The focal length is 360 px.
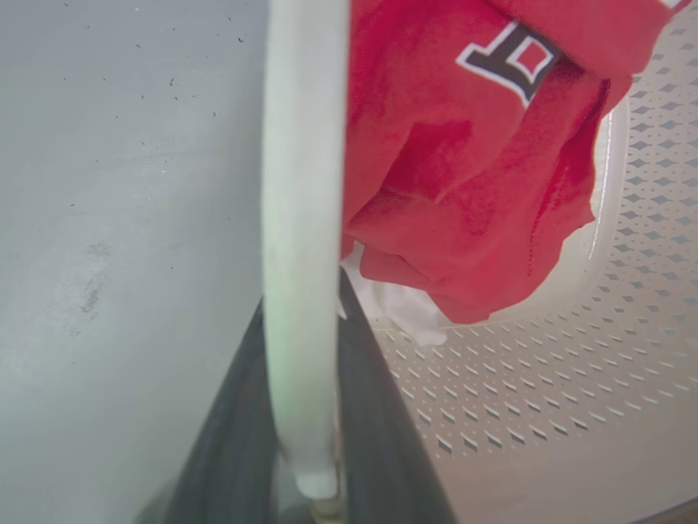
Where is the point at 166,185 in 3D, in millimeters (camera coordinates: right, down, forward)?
(-136, -56, 252)

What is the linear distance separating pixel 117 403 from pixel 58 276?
0.391 feet

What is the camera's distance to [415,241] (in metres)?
0.153

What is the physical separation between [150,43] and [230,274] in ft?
0.581

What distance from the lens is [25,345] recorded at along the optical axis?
0.254m

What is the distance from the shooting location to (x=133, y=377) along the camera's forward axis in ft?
0.935

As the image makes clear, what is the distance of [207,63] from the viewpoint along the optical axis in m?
0.240

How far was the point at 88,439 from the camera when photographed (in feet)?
0.952

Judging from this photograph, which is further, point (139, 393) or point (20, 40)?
point (139, 393)

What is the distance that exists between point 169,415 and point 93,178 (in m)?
0.210

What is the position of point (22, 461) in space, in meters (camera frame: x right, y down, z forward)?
(-0.284, 0.175, 0.279)

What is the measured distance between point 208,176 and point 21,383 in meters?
0.229

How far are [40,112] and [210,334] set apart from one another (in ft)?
0.674

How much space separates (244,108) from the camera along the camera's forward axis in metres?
0.252

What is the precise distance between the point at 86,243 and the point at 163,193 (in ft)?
0.225

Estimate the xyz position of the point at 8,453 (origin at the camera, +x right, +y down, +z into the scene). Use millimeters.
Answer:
(-293, 167, 274)

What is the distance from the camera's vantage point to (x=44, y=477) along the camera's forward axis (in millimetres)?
289

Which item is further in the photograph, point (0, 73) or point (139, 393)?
point (139, 393)

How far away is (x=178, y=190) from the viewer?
0.255m

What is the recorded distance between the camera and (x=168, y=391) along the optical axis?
0.298m
